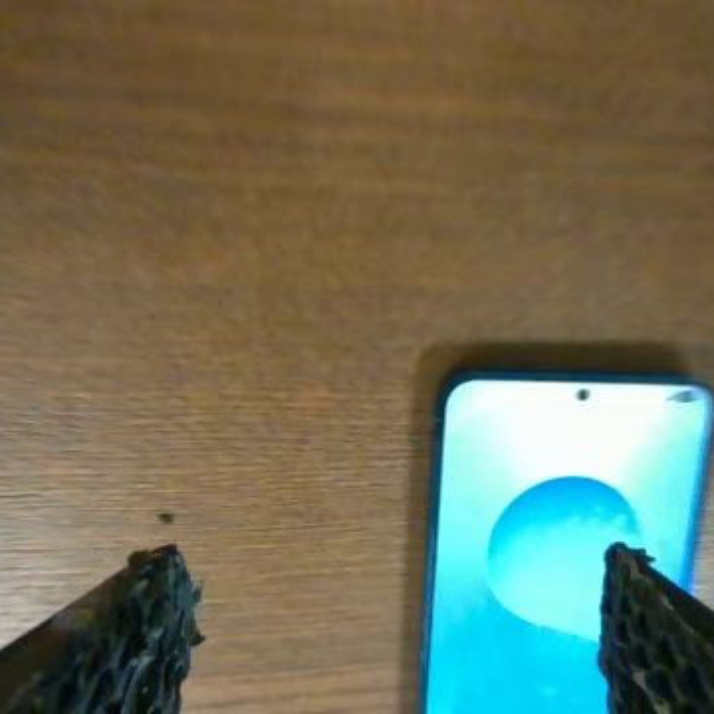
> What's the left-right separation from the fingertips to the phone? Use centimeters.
right 4.3
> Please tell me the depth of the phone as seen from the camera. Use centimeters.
17.1
